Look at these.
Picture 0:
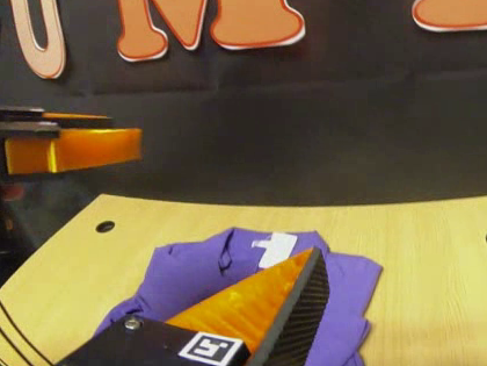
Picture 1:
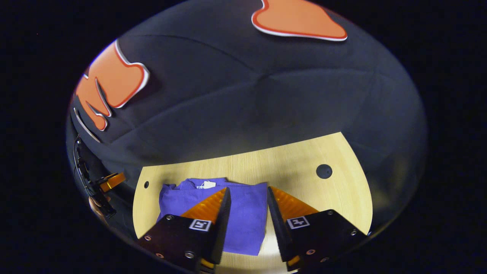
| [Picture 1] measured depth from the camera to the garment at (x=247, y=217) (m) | 0.285 |
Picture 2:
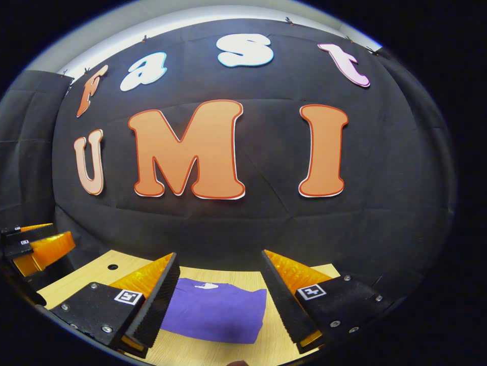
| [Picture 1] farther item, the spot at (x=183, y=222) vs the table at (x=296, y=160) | table at (x=296, y=160) |
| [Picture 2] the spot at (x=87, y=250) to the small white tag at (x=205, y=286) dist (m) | 0.814 |
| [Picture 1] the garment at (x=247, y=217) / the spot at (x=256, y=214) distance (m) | 0.028 |
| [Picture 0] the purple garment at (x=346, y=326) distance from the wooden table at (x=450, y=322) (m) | 0.137 |
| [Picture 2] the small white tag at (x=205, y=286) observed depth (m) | 0.465 |
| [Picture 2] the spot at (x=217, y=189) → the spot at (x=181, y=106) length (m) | 0.289 |
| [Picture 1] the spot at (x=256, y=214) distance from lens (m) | 0.284 |
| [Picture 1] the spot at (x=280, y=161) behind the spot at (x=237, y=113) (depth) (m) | 0.142 |
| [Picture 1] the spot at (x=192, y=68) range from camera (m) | 0.138 |
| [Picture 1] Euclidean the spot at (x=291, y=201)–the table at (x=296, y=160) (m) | 0.300 |
